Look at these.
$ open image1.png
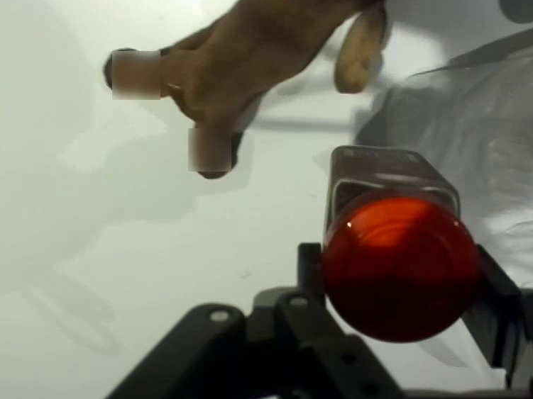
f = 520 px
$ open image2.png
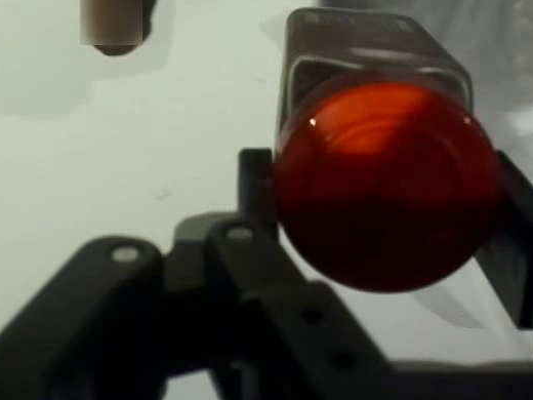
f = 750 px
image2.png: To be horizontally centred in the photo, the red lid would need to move left.
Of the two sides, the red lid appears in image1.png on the right.
